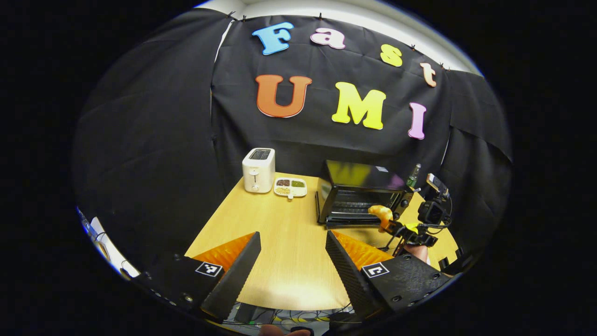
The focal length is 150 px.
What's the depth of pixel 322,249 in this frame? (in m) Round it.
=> roughly 0.38 m
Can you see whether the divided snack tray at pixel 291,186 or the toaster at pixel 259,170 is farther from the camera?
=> the divided snack tray
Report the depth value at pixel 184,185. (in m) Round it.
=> roughly 0.63 m
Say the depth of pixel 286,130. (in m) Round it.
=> roughly 0.80 m
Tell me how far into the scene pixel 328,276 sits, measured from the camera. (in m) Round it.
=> roughly 0.29 m
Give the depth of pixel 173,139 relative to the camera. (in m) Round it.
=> roughly 0.50 m
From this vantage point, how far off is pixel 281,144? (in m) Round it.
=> roughly 0.83 m
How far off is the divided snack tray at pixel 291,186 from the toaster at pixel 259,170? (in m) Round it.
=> roughly 0.19 m
